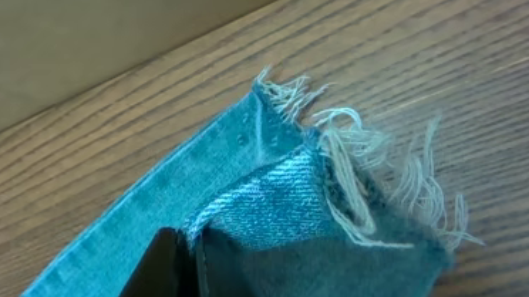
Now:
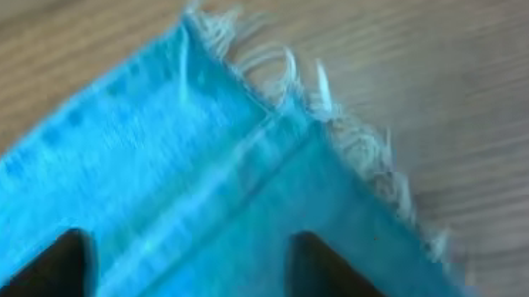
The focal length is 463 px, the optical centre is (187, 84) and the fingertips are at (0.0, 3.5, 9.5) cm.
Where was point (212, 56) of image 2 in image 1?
[284, 118]
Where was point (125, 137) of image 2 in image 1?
[208, 195]
